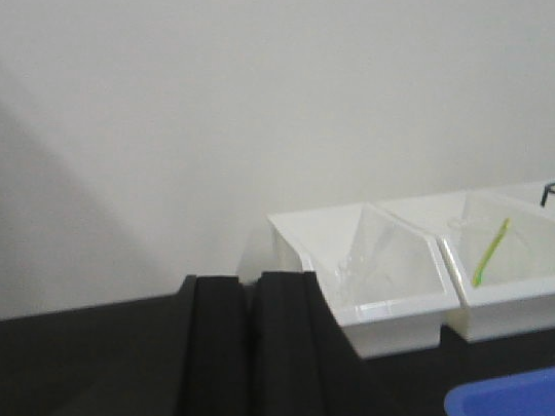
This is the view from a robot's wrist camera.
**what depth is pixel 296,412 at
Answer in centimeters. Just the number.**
7.4

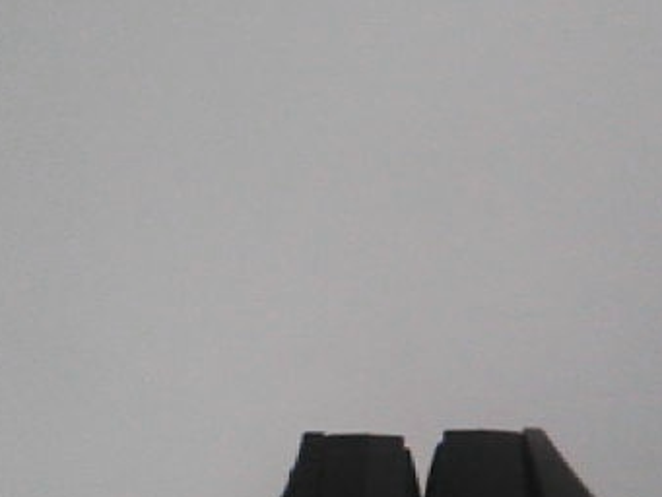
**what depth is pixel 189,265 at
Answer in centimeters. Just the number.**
70.2

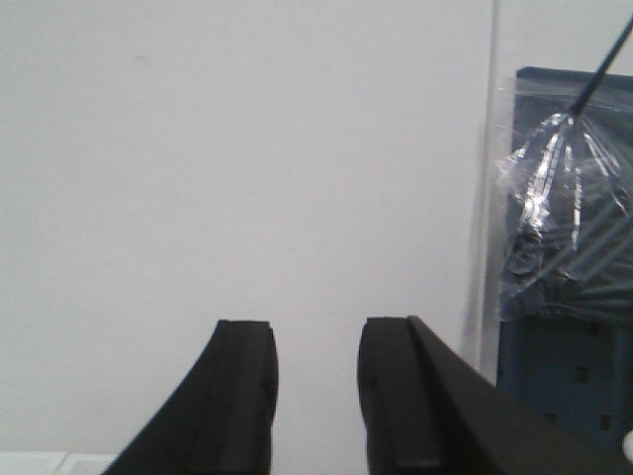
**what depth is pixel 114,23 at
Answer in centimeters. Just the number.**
54.2

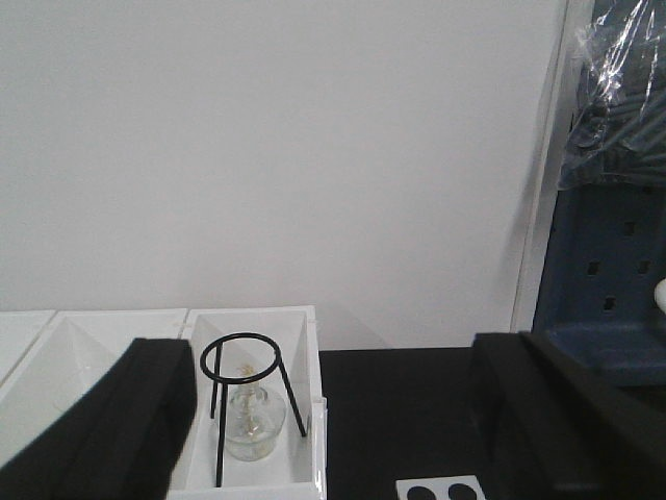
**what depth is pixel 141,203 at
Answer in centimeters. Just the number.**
65.2

